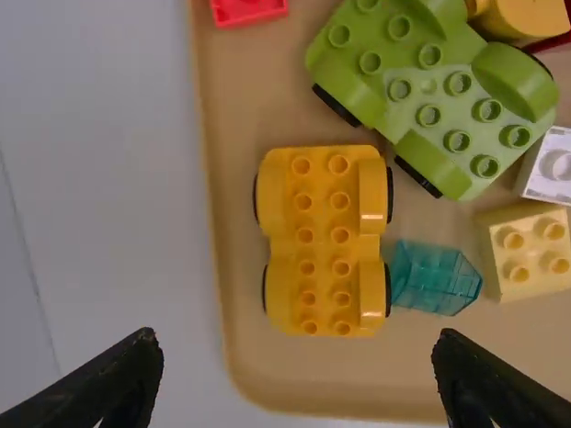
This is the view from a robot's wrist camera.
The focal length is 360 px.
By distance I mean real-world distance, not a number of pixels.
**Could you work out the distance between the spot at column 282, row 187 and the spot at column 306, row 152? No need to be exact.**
2 cm

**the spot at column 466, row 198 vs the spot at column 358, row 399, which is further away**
The spot at column 358, row 399

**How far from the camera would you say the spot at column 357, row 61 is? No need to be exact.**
15 cm

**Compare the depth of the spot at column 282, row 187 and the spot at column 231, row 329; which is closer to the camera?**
The spot at column 282, row 187

